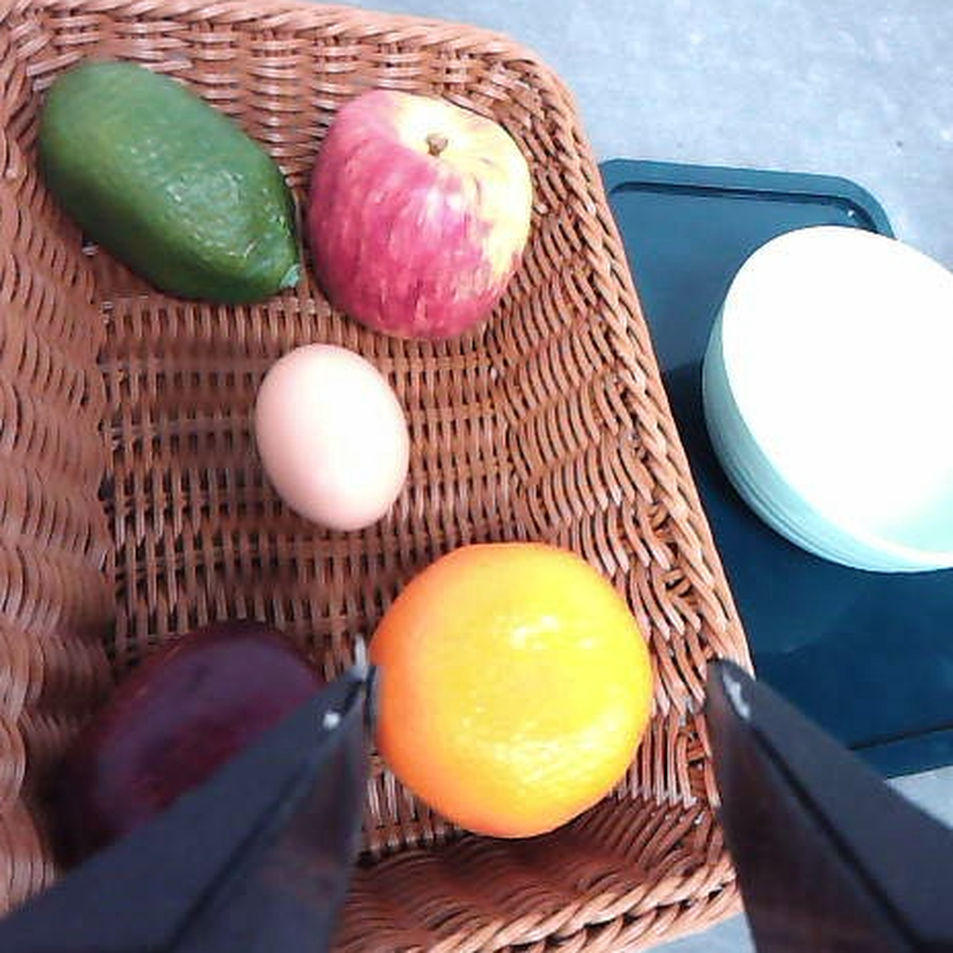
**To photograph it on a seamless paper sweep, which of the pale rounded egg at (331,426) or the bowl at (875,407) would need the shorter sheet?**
the pale rounded egg

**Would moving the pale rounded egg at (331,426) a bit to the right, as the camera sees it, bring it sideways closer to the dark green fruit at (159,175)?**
no

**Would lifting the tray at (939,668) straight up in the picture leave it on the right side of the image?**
yes

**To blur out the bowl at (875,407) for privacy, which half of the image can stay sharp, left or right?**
left

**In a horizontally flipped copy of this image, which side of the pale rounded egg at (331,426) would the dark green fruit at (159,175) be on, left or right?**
right

